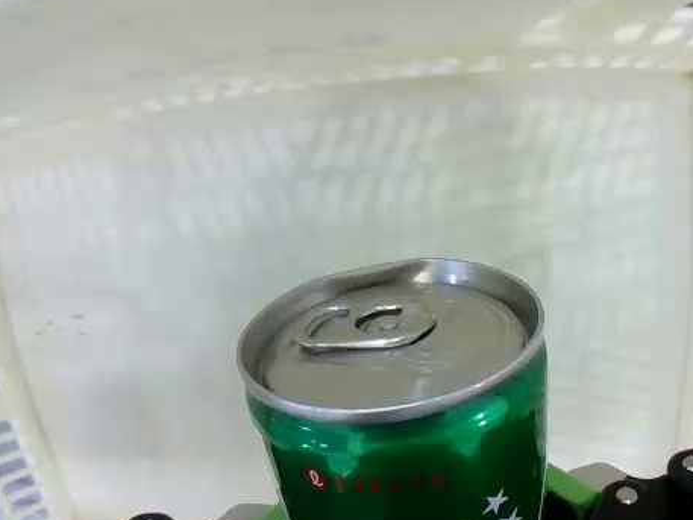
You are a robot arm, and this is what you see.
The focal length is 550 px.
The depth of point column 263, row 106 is 9 inches.
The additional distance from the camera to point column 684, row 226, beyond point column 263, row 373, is 5 inches.
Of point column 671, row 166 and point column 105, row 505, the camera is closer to point column 671, row 166.
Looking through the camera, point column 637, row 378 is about 10 inches away.
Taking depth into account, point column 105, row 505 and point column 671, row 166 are 14 inches apart.
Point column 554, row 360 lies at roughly 10 inches from the camera.
